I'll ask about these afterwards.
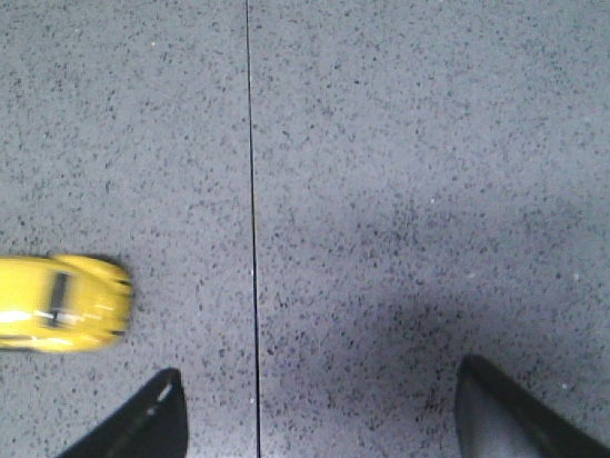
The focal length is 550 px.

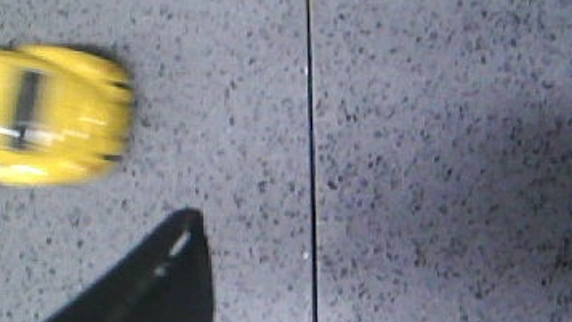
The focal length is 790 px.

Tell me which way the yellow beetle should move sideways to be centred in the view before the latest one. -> right
